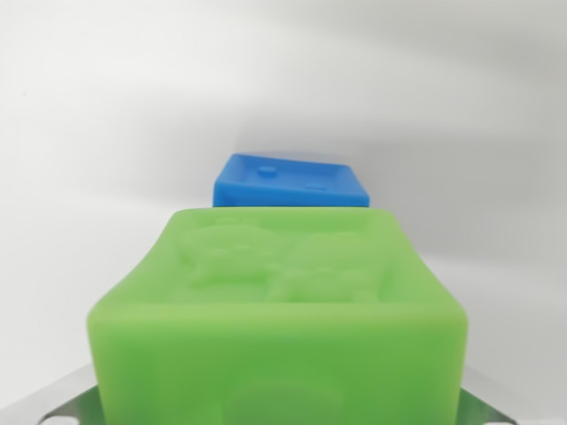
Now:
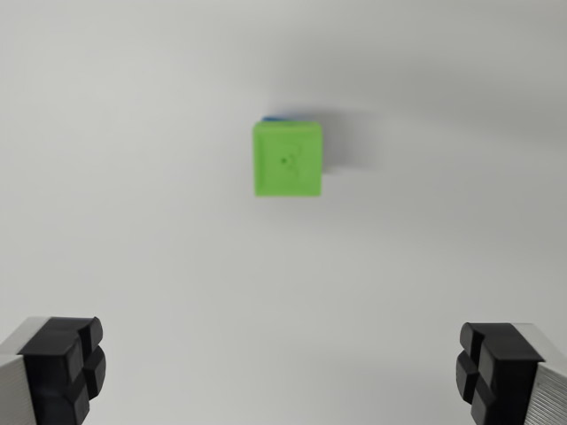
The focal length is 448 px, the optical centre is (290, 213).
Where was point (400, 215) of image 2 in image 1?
[524, 357]
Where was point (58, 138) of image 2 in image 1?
out of view
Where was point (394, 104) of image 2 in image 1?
[532, 126]
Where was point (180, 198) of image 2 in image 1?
[60, 323]
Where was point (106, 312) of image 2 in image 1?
out of view
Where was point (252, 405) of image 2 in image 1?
out of view
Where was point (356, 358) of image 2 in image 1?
out of view
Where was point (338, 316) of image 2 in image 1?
out of view
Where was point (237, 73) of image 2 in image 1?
[172, 57]
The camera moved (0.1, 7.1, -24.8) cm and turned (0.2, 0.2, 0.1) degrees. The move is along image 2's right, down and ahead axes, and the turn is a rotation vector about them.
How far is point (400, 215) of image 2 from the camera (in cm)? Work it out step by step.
In image 1: (524, 357)
Lens distortion: small
Corrected for the turn = (524, 357) rotated by (-0.2, -0.2, -0.1) degrees = (523, 358)
Shift in y = 358 - 215 = 143 px
Pixels from centre = 358 - 213 = 145 px
Depth = (focal length * move down - pixels from centre * move ahead) / shift = (448 * 7.1 - 145 * (-24.8)) / 143 = (3180.8 - (-3596)) / 143 = 6776.8 / 143 = 47.4 cm
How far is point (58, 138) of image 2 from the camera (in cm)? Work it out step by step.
In image 1: out of view, so can't triangulate
Depth ~ 45.6 cm
